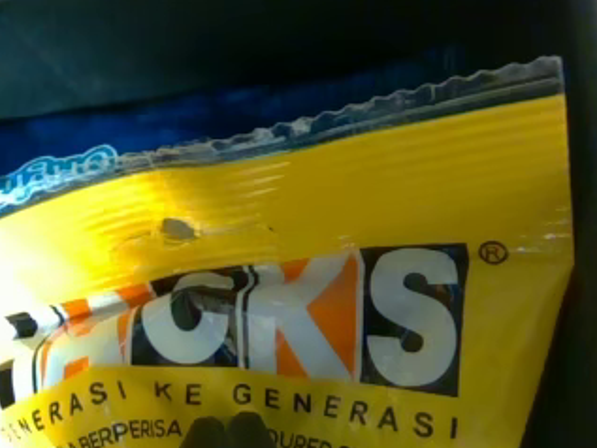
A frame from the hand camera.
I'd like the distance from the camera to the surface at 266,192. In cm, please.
8.8 cm.
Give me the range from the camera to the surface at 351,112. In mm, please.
86 mm.
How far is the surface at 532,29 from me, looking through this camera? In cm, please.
9.4 cm.
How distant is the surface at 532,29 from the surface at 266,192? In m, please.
0.045 m.
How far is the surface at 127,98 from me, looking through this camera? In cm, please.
11.8 cm.
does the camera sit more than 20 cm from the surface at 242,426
No.
